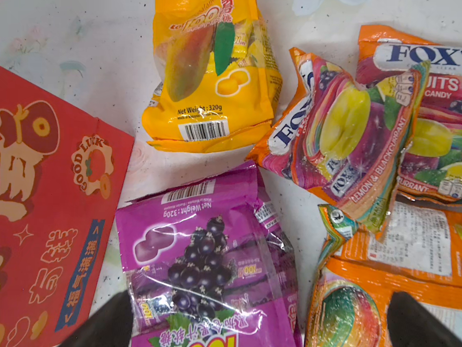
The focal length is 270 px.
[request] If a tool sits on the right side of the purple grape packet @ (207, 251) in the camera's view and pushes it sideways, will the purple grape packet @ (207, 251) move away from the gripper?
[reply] yes
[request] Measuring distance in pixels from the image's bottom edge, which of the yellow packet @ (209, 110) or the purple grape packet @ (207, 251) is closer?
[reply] the purple grape packet
